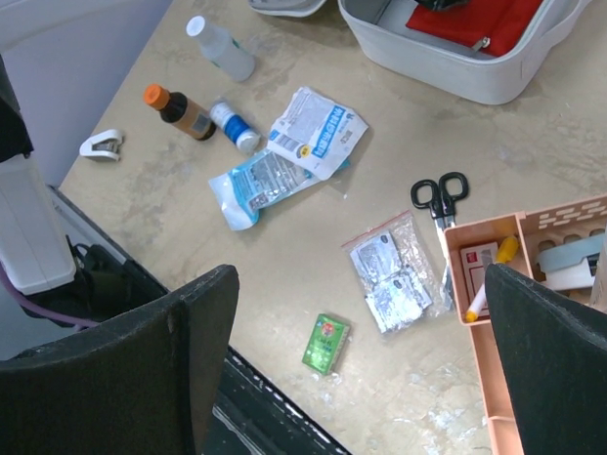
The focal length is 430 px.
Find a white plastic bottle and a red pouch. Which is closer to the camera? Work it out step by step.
White plastic bottle: at (221, 49), depth ≈ 55.0 cm
Red pouch: at (494, 18), depth ≈ 46.1 cm
Comparison: 46.1 < 55.0
Answer: red pouch
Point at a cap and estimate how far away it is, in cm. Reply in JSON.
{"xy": [157, 96], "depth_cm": 52.7}
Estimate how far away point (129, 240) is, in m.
0.62
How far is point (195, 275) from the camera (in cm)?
56.5
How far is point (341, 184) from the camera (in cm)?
51.6
